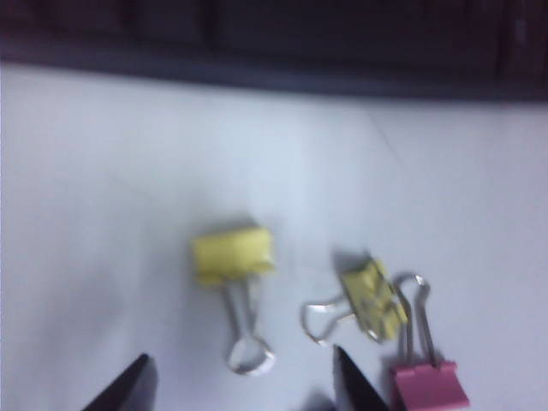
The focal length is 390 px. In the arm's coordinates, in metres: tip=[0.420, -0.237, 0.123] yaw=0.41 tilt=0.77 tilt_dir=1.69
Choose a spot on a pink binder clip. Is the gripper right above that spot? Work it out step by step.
Pink binder clip: pixel (429, 387)
Spot straight below the gripper: (224, 344)
Error right in the image ≈ 0.072 m
Error up in the image ≈ -0.015 m
Image right, in the arm's axes = (cos(yaw), sin(yaw)) = (cos(0.41), sin(0.41)) = (0.917, 0.399)
Image up, in the arm's axes = (-sin(yaw), cos(yaw)) = (-0.399, 0.917)
Move = error right * image right + error up * image up = 0.072 * (0.917, 0.399) + (-0.015) * (-0.399, 0.917) = (0.072, 0.015) m
Target = tip + move = (0.420, -0.237) + (0.072, 0.015) = (0.492, -0.222) m
Length of the move = sqrt(0.072^2 + 0.015^2) = 0.074 m
Lined up (within 0.02 m)? 0.074 >= 0.02, so no
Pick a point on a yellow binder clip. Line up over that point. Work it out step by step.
Yellow binder clip: pixel (233, 257)
Spot straight below the gripper: (224, 344)
Error right in the image ≈ 0.000 m
Error up in the image ≈ 0.027 m
Image right, in the arm's axes = (cos(yaw), sin(yaw)) = (cos(0.41), sin(0.41)) = (0.917, 0.399)
Image up, in the arm's axes = (-sin(yaw), cos(yaw)) = (-0.399, 0.917)
Move = error right * image right + error up * image up = 0.000 * (0.917, 0.399) + 0.027 * (-0.399, 0.917) = (-0.011, 0.025) m
Target = tip + move = (0.420, -0.237) + (-0.011, 0.025) = (0.409, -0.212) m
Length of the move = sqrt((-0.011)^2 + 0.025^2) = 0.027 m
Already lined up (within 0.02 m)? 0.027 >= 0.02, so no
